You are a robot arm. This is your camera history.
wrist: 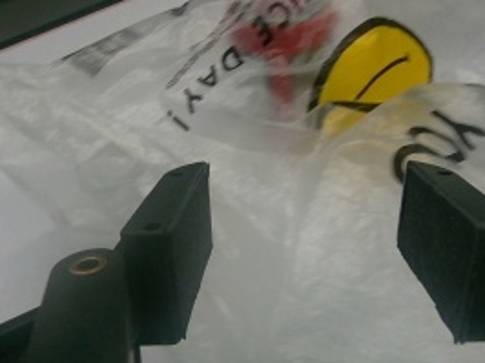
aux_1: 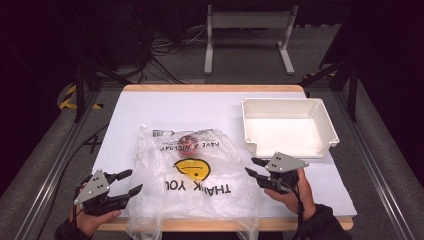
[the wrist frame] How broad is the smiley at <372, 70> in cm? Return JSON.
{"answer_cm": 4.3}
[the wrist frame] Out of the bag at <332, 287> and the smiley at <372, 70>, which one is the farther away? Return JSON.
{"answer": "smiley"}
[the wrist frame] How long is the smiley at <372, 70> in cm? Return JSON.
{"answer_cm": 7.5}
